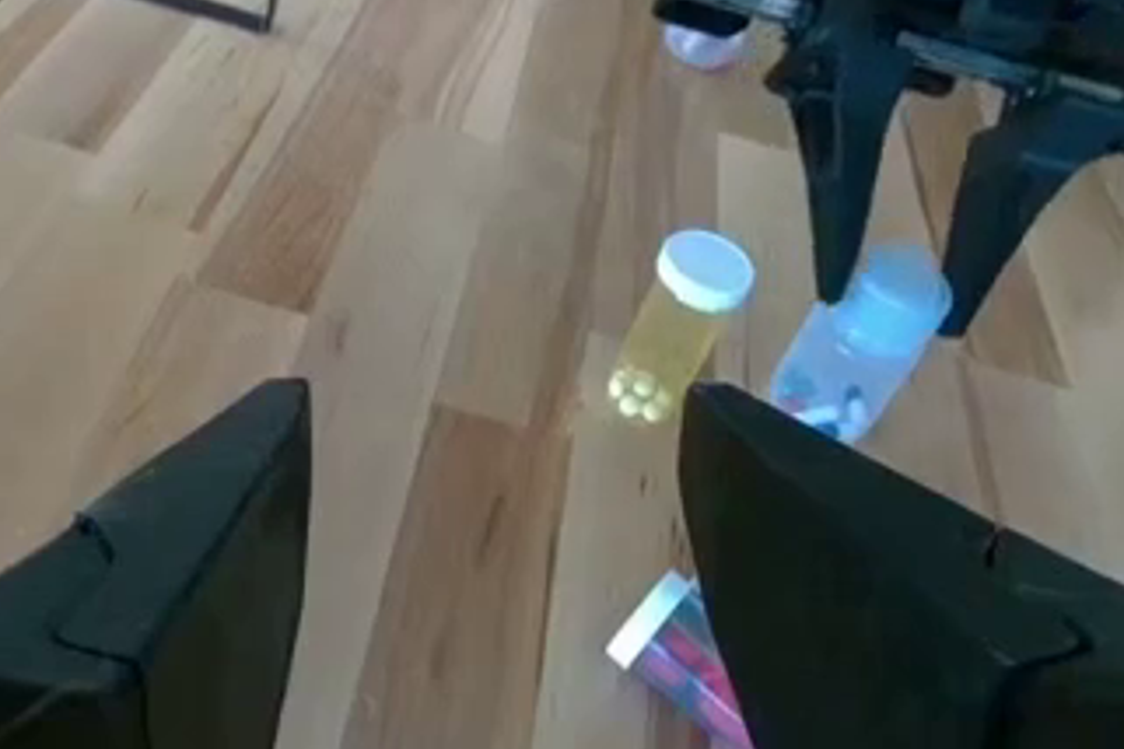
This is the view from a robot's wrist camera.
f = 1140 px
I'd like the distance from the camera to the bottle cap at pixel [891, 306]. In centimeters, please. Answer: Approx. 32.2 cm.
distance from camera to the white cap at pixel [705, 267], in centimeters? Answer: Approx. 32.1 cm.
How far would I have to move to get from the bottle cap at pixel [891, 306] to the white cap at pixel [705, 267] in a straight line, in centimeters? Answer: Approx. 5.4 cm.
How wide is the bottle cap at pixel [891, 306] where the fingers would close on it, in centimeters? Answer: Approx. 2.6 cm.
